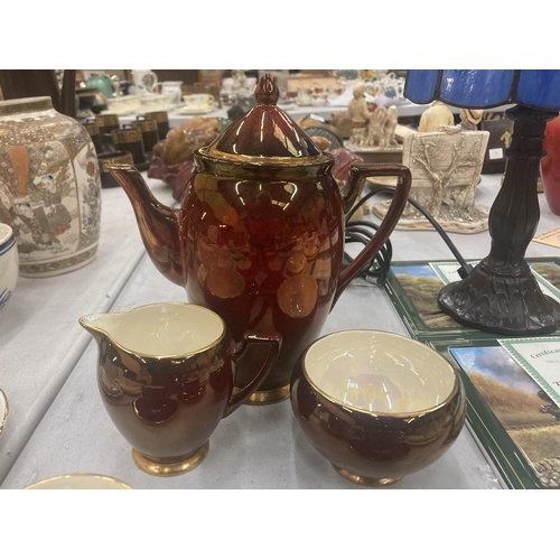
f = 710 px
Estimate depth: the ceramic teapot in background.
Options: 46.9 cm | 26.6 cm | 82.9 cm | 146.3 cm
46.9 cm
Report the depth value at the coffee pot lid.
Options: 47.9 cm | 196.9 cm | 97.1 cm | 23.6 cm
47.9 cm
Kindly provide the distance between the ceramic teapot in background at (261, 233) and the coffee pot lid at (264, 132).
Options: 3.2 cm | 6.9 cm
6.9 cm
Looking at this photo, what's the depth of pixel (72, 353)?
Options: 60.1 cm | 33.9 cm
60.1 cm
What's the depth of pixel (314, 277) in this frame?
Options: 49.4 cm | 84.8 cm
49.4 cm
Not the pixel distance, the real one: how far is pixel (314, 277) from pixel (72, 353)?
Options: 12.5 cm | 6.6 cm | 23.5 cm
23.5 cm
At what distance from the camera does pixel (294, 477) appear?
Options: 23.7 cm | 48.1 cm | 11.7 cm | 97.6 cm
48.1 cm
